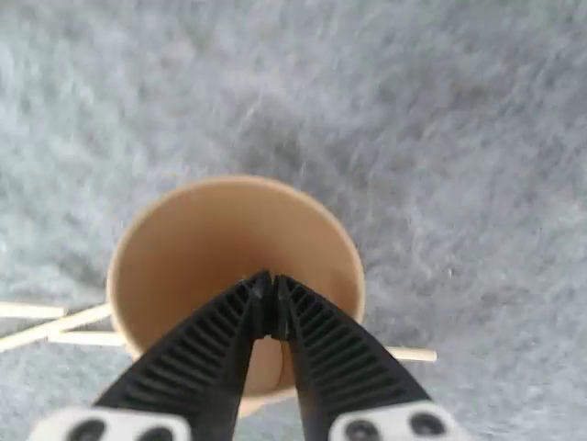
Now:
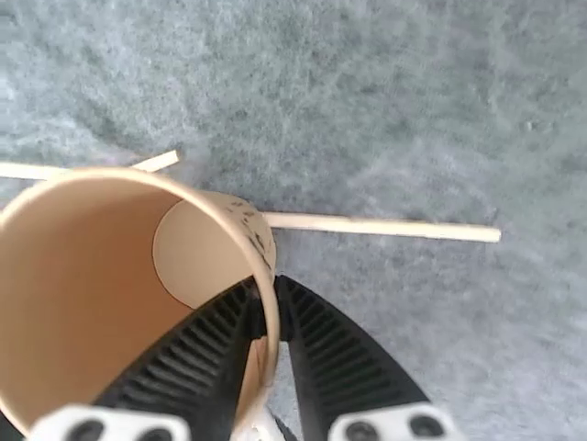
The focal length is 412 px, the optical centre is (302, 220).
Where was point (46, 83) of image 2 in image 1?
[33, 241]
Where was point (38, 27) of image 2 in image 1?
[26, 201]
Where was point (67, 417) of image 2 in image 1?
on the gripper
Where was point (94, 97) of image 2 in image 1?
[76, 250]
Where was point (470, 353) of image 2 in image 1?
out of view
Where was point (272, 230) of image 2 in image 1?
hidden
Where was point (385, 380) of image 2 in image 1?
on the gripper
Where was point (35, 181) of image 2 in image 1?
[25, 314]
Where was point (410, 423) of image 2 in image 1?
on the gripper
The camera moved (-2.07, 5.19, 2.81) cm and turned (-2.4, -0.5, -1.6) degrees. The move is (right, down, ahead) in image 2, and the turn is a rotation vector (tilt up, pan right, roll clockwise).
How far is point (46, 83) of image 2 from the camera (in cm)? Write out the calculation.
Same point in image 1: (33, 241)
Lens distortion: small
Corrected for the turn = (33, 241) rotated by (2.4, 0.5, 1.6) degrees = (38, 216)
Parallax in y = 216 - 83 = 133 px
Pixels from centre = 216 - 220 = -4 px
Depth = (focal length × move down - pixels from centre × move ahead) / parallax = (412 × 5.19 - (-4) × 2.81) / 133 = (2138.28 - (-11.24)) / 133 = 2149.52 / 133 = 16.2 cm
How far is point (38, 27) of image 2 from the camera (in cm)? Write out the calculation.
Same point in image 1: (26, 201)
Lens distortion: small
Corrected for the turn = (26, 201) rotated by (2.4, 0.5, 1.6) degrees = (31, 176)
Parallax in y = 176 - 27 = 149 px
Pixels from centre = 176 - 220 = -44 px
Depth = (focal length × move down - pixels from centre × move ahead) / parallax = (412 × 5.19 - (-44) × 2.81) / 149 = (2138.28 - (-123.64)) / 149 = 2261.92 / 149 = 15.2 cm
